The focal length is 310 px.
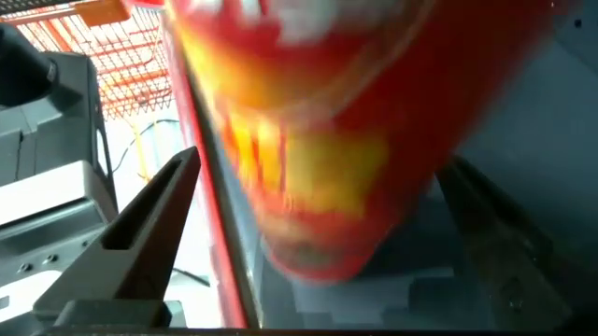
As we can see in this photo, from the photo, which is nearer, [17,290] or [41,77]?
[17,290]

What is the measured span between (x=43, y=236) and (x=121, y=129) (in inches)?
44.94

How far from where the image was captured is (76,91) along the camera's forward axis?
0.41 metres

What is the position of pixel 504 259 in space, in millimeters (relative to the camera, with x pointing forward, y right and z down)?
(82, 56, 25)

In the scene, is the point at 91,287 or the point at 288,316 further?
the point at 288,316

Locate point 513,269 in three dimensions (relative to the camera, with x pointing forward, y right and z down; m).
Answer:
(0.078, 0.056, 0.026)

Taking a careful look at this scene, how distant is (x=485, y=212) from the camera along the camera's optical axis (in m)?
0.09

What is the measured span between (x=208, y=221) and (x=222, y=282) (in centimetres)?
3.8

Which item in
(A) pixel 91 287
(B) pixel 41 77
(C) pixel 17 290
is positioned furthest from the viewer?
(B) pixel 41 77

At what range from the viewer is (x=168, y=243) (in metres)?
0.09

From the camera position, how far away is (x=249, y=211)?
191 millimetres

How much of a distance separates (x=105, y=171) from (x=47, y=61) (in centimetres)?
17.1

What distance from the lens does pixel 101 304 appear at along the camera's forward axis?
0.201ft

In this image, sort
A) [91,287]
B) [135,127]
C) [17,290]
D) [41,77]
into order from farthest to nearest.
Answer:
[135,127] > [41,77] > [17,290] > [91,287]

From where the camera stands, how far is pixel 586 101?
22.4 cm

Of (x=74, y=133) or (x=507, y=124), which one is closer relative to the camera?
(x=507, y=124)

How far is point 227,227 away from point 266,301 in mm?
49

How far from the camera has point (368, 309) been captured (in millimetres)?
166

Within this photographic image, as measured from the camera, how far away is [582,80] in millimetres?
233

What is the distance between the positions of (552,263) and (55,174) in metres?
0.44

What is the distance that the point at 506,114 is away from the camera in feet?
0.75

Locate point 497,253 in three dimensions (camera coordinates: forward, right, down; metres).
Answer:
(0.084, 0.056, 0.024)

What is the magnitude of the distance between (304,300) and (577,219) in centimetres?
17.8
